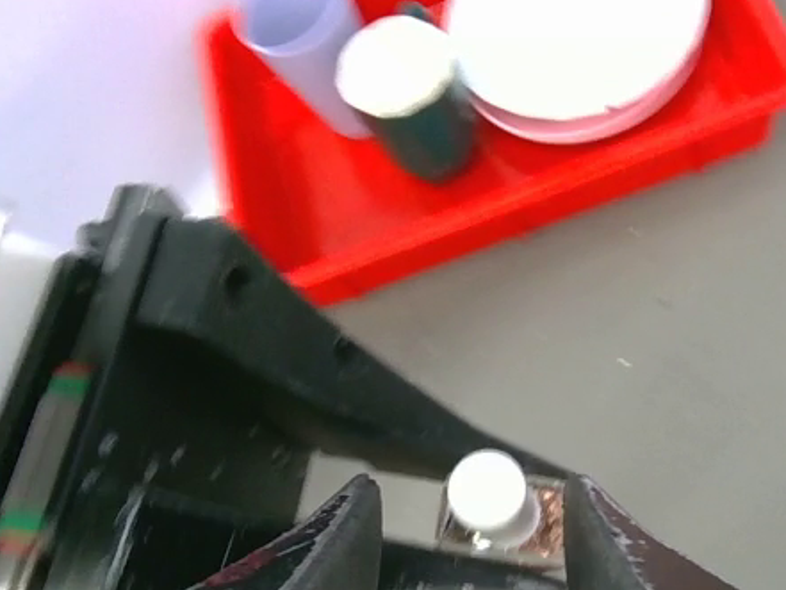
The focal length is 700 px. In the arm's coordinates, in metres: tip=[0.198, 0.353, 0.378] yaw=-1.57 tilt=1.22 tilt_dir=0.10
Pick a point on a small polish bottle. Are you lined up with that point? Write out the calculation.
Small polish bottle: at (499, 512)
Where the gripper would land if it went straight down: (472, 487)
Offset right in the image ≈ 0.009 m
Offset up in the image ≈ -0.008 m
Image right, in the arm's axes = (cos(yaw), sin(yaw)) = (cos(-1.57), sin(-1.57)) = (0.001, -1.000)
Image up, in the arm's axes = (-sin(yaw), cos(yaw)) = (1.000, 0.001)
Move = offset right · image right + offset up · image up = 0.009 · (0.001, -1.000) + (-0.008) · (1.000, 0.001) = (-0.008, -0.009) m
Goal = tip + move = (0.198, 0.353) + (-0.008, -0.009) = (0.190, 0.344) m
Distance to move = √((-0.008)² + (-0.009)²) = 0.012 m
Lined up (within 0.02 m)? 0.012 < 0.02, so yes
